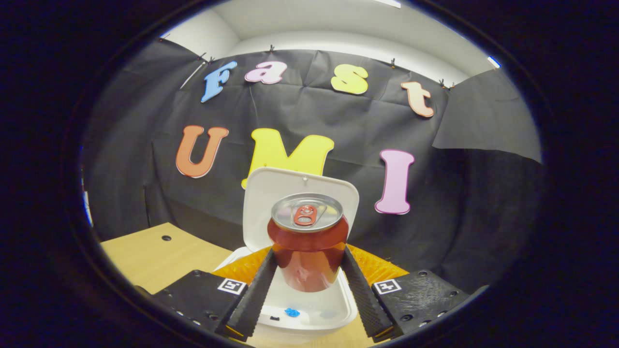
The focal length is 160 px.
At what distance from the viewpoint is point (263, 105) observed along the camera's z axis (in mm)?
635

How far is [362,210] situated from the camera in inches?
22.81

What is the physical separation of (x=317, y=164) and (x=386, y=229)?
0.43m

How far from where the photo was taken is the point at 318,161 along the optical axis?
0.61 metres

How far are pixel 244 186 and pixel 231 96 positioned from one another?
1.831ft

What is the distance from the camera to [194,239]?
578 mm

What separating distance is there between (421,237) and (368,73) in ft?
3.37

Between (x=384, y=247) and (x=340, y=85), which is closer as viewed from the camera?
(x=384, y=247)

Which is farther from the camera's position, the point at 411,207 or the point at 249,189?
the point at 411,207

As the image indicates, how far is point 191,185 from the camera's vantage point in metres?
0.60

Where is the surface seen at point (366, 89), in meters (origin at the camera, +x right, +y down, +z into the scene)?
(0.288, -0.525, 0.626)

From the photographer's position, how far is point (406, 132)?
0.58m

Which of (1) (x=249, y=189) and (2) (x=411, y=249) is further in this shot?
(2) (x=411, y=249)

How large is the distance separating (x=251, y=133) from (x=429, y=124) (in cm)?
87.8

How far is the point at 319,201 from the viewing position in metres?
0.12

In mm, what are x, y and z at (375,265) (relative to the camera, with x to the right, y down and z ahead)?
(51, 76, 95)

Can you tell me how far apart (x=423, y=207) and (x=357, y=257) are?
64.7 cm

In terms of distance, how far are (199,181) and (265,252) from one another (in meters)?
0.69

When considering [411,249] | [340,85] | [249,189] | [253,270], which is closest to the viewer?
[253,270]

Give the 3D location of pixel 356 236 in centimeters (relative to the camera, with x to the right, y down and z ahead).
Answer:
(18.9, 26.7, 57.8)

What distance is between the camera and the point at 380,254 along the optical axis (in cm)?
56.5

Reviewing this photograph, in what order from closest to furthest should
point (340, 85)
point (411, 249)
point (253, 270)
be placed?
point (253, 270) → point (411, 249) → point (340, 85)

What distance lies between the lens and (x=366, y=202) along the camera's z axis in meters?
0.58
